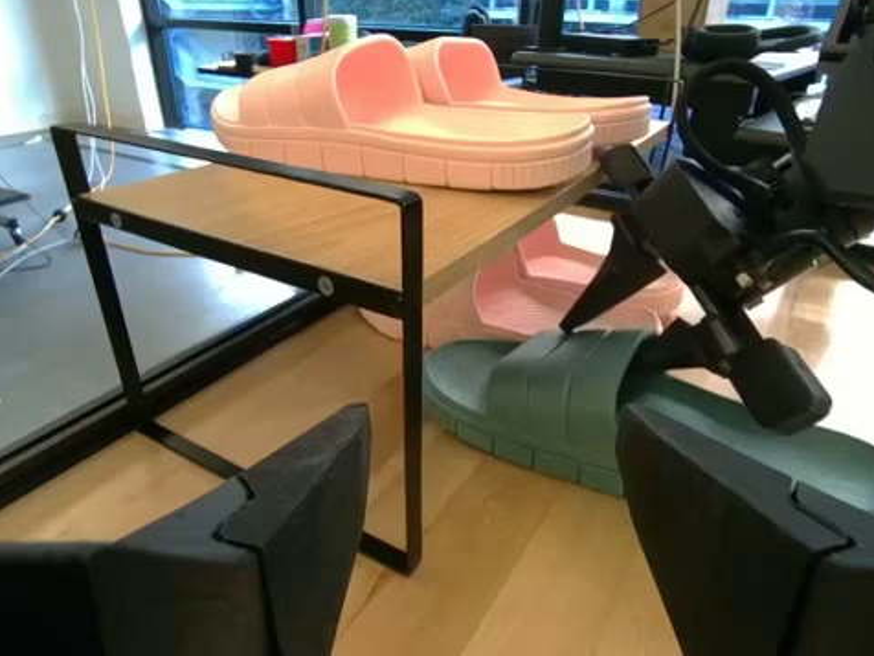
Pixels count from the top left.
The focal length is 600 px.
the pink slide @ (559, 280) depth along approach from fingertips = 37.5 cm
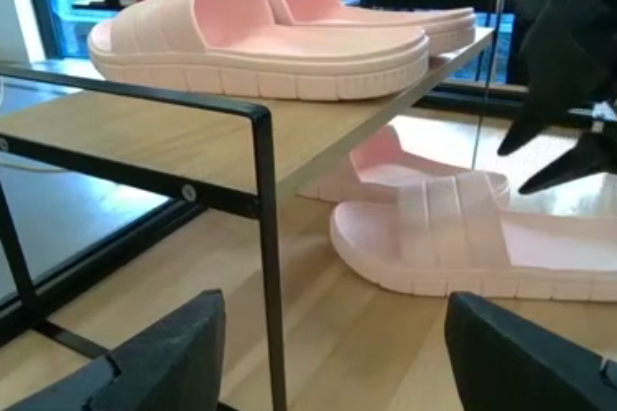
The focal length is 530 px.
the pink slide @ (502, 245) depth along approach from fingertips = 24.5 cm
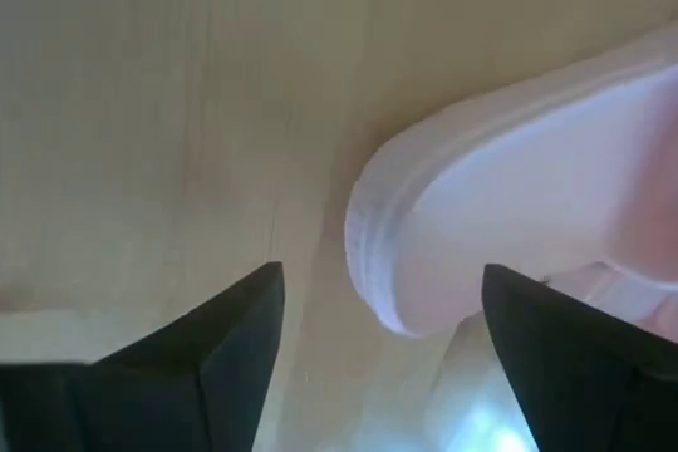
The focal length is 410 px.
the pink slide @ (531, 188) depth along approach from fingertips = 5.7 cm
